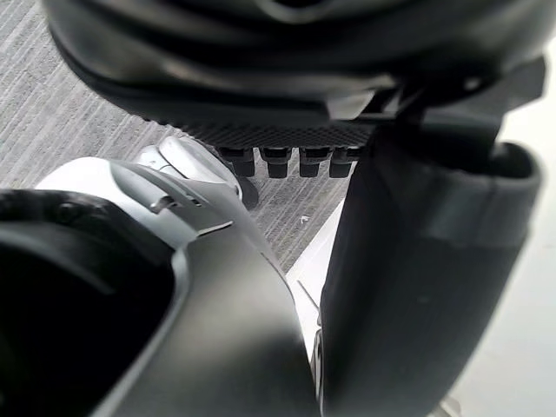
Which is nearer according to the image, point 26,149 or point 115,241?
point 115,241

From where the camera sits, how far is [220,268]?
0.244 ft

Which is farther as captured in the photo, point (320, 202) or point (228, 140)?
point (320, 202)

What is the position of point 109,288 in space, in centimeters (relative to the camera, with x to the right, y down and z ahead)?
(-4.3, 1.6, 6.1)

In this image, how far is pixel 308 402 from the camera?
0.069 metres

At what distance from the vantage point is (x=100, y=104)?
0.537 m

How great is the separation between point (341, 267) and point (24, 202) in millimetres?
90

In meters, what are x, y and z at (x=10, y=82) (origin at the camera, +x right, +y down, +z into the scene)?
(-0.572, -0.283, 0.506)

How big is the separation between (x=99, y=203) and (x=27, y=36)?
74.1 centimetres

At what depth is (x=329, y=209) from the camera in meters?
0.621

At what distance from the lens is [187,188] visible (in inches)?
5.08

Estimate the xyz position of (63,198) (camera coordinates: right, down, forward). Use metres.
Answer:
(-0.068, -0.007, 0.076)

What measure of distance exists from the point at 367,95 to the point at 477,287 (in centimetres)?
4.4

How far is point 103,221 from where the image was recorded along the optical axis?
0.249 ft

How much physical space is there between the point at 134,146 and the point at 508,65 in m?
0.645

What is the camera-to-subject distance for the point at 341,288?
0.066 meters

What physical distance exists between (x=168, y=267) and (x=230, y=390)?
0.036 metres

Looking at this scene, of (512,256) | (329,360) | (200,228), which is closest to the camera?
(512,256)

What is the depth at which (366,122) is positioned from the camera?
0.064 m

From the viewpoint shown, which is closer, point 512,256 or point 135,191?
point 512,256

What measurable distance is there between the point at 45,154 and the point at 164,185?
0.624 meters

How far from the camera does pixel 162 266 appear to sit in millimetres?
71

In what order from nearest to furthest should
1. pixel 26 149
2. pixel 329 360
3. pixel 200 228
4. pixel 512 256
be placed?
pixel 512 256
pixel 329 360
pixel 200 228
pixel 26 149
